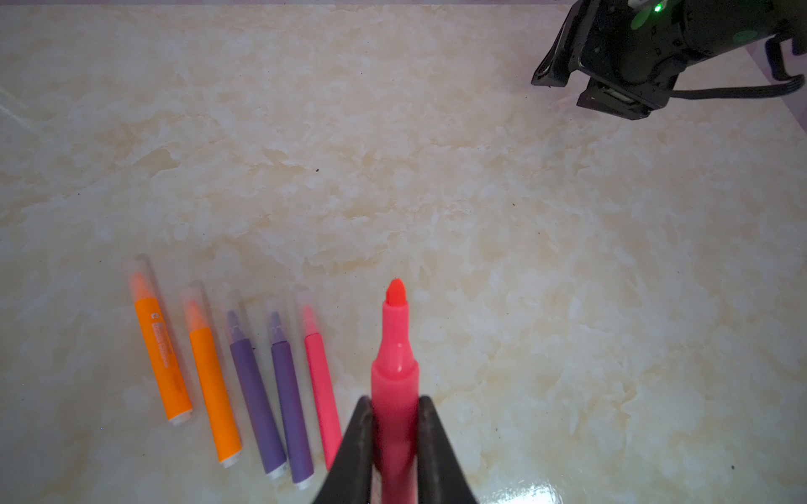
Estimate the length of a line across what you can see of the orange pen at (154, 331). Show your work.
Physical span ≈ 13.9 cm
Endpoints: (133, 259), (182, 422)
Apparent span = √((182 − 133)² + (422 − 259)²) = 170 px
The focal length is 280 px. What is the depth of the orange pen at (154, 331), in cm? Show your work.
Distance from the camera = focal length × physical span / apparent span = 280 × 13.9 / 170 = 22.9 cm
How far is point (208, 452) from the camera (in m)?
0.213
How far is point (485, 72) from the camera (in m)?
0.374
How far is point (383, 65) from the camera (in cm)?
35.9
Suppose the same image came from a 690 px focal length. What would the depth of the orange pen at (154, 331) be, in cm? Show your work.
Distance from the camera = focal length × physical span / apparent span = 690 × 13.9 / 170 = 56.4 cm
